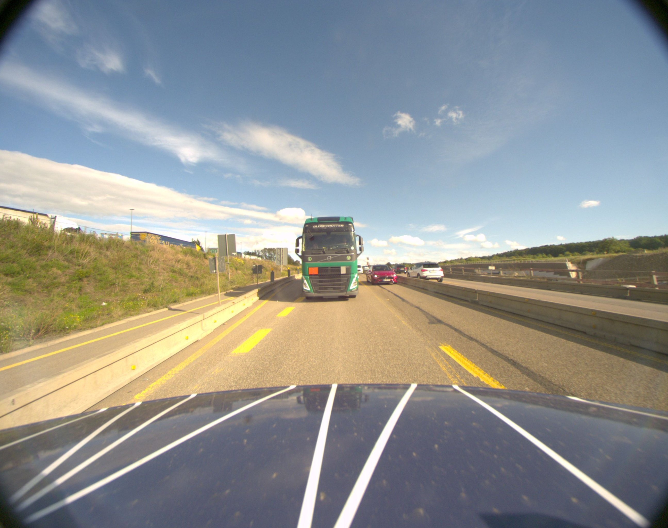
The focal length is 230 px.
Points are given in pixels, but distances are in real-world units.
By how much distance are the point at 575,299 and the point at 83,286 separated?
20.7m

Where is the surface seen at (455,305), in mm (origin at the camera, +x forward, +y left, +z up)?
(8670, -4437, -1442)

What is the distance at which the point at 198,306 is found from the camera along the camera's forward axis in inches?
402

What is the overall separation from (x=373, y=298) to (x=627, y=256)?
8223 cm

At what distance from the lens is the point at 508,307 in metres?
6.75

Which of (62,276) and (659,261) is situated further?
(659,261)

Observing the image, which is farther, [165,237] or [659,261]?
[659,261]

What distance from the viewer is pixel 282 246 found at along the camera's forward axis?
3995 cm

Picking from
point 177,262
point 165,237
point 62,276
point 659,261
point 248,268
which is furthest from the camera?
point 659,261

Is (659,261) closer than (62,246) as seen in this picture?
No

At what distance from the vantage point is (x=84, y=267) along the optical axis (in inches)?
464

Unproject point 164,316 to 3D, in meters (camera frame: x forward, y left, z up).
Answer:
(8.23, 5.98, -1.75)

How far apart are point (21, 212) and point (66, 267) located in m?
23.8

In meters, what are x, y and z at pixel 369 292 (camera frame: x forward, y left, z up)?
(13.61, -2.00, -1.48)

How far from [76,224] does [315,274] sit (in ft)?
117

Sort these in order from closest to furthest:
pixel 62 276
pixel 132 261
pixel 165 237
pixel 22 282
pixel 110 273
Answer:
pixel 22 282 → pixel 62 276 → pixel 110 273 → pixel 132 261 → pixel 165 237

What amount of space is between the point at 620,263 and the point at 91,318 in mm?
88567

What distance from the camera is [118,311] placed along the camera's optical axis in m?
7.82

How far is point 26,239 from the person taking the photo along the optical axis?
10074 millimetres

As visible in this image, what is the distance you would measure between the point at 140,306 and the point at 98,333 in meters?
2.71

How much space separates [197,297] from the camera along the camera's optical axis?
12322 millimetres

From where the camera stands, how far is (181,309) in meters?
9.57

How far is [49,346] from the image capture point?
201 inches
